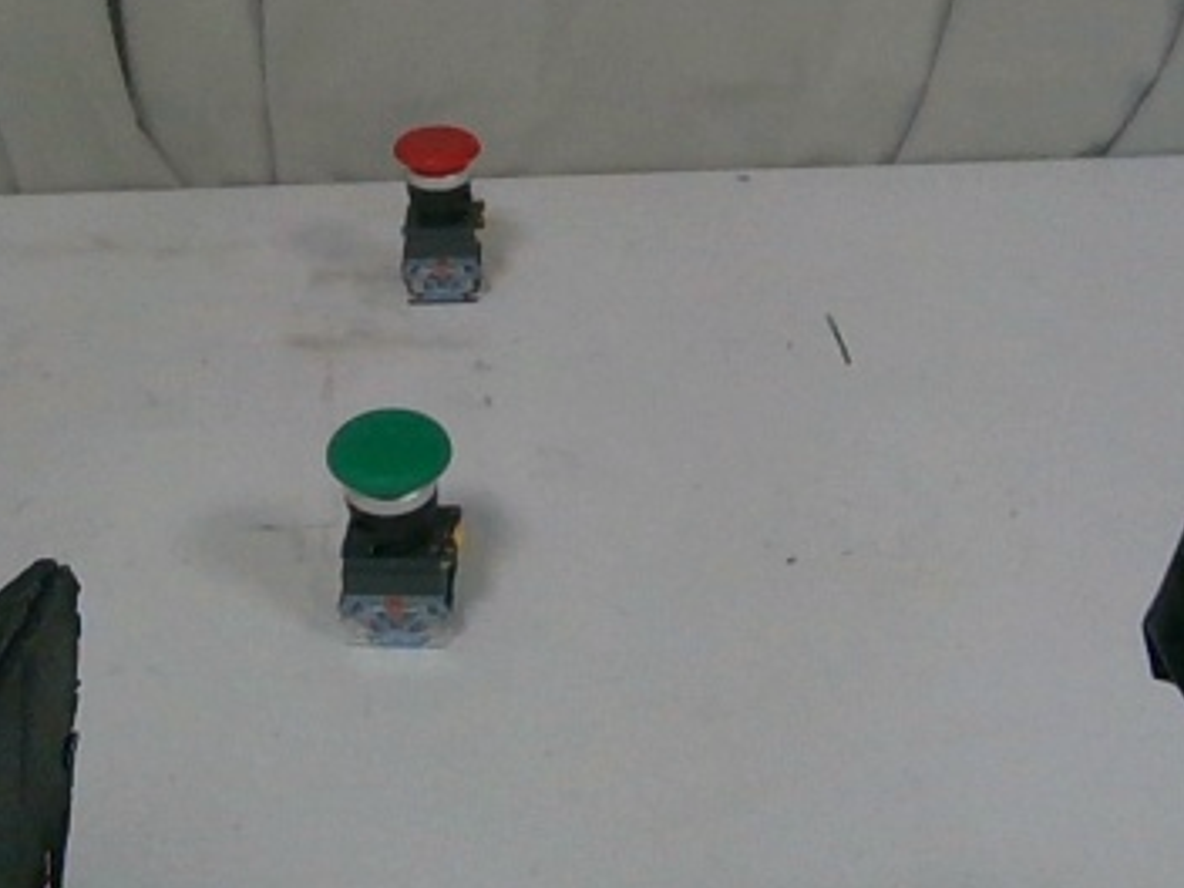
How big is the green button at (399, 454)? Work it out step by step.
Actual span ≈ 3.8 cm
Opposite edges: (327, 454), (449, 454)
Span in pixels = 449 - 327 = 122 px
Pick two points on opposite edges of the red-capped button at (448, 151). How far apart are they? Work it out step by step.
Actual span ≈ 3.7 cm
Opposite edges: (395, 151), (479, 151)
Span in pixels = 479 - 395 = 84 px
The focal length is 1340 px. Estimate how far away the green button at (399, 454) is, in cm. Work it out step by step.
Distance = focal length · actual span / span in pixels = 1340 · 3.8 / 122 = 41.7 cm
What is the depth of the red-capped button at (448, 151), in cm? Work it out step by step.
Distance = focal length · actual span / span in pixels = 1340 · 3.7 / 84 = 59.0 cm
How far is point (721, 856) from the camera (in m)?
0.374
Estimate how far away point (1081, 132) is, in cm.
71.1
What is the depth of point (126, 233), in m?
0.687
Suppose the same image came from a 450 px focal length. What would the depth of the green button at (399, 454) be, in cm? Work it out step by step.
Distance = focal length · actual span / span in pixels = 450 · 3.8 / 122 = 14.0 cm
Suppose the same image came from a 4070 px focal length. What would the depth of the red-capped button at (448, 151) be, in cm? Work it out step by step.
Distance = focal length · actual span / span in pixels = 4070 · 3.7 / 84 = 179.3 cm
